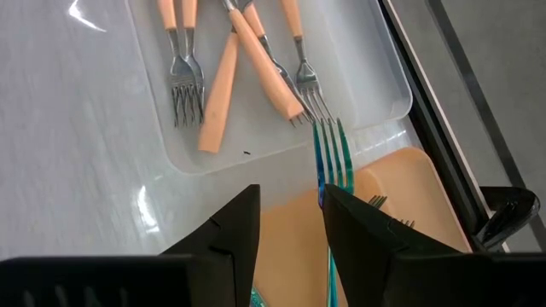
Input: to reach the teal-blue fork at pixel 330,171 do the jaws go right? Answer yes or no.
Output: yes
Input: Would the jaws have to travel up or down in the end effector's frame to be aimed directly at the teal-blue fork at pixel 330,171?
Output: down
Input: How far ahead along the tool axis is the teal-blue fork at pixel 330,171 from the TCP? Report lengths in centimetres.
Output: 7.8 centimetres
